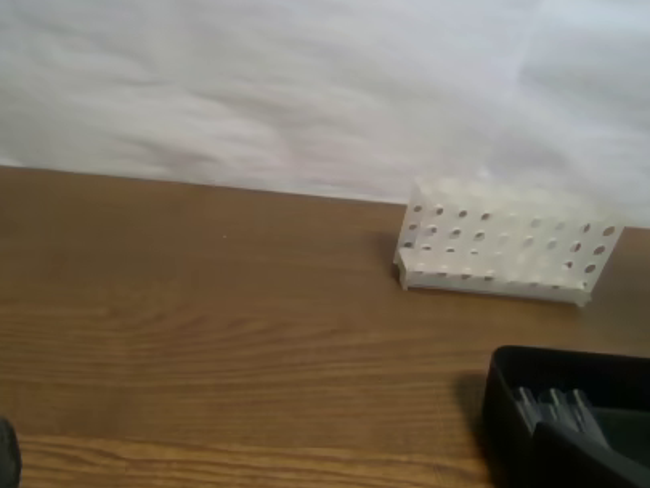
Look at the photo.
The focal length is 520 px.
Query: How far left or right of the fingertips is the rack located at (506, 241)? Answer in meters.
Result: 0.201 m right
Query: If I wanted my jaws lined up with the tray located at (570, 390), how far would I slide sideways? Answer in meters.
Result: 0.202 m right
Query: Is the gripper going to be short of the tray even after moving 0.31 m in the direction it points? Answer yes or no.
Result: No
